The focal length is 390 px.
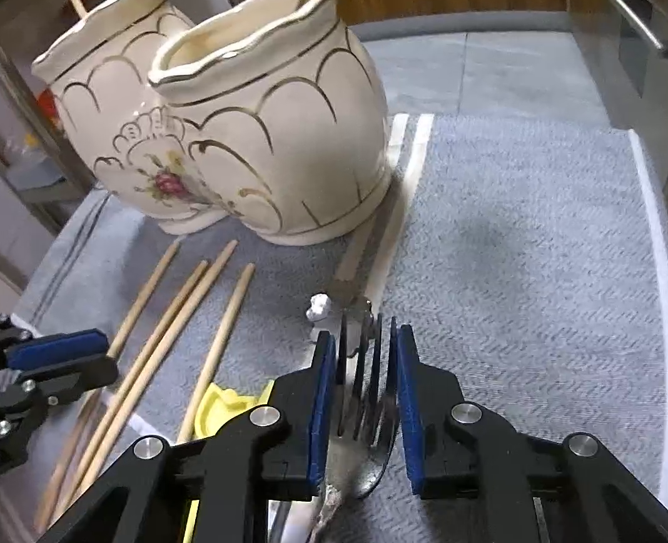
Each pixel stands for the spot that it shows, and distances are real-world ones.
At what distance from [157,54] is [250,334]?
5.05 inches

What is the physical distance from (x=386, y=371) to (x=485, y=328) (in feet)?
0.12

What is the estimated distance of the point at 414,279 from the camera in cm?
15.0

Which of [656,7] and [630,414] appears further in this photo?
[656,7]

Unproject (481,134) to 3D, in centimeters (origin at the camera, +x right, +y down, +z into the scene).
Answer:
(7.6, -7.1, 18.1)

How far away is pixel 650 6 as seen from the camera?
36.8 cm

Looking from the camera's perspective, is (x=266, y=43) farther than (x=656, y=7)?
No

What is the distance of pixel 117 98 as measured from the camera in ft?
0.45

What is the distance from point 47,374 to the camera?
141 mm

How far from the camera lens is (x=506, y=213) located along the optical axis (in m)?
0.15

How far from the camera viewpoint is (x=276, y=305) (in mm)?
166

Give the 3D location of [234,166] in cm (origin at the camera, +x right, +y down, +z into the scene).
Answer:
(-3.6, -3.7, 13.1)

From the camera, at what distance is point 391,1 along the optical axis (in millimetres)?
1271

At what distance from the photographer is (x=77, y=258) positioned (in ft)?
0.83

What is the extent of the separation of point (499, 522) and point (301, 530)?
0.275 feet

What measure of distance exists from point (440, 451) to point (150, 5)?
0.20 meters

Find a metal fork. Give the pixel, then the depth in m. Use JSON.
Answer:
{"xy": [359, 397], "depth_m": 0.128}

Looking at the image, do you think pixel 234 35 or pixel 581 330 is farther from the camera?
pixel 234 35
